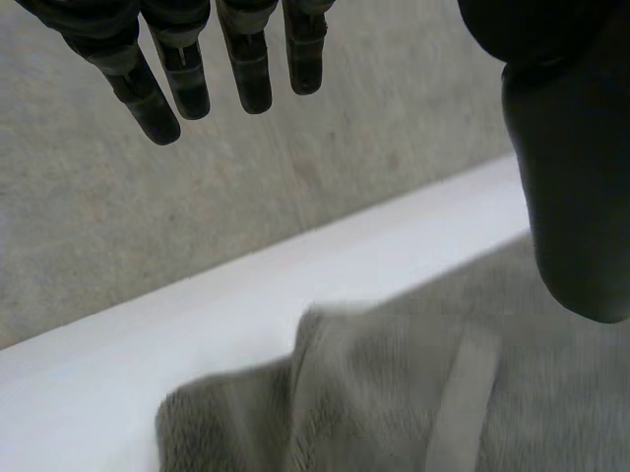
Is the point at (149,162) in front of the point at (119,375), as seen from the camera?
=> No.
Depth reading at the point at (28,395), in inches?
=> 14.5
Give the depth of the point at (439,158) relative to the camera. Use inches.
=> 31.1
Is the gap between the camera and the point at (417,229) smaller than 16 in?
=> No.
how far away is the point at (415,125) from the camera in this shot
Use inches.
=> 29.8
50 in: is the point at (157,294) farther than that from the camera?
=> No.
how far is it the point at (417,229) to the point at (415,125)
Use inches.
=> 12.4
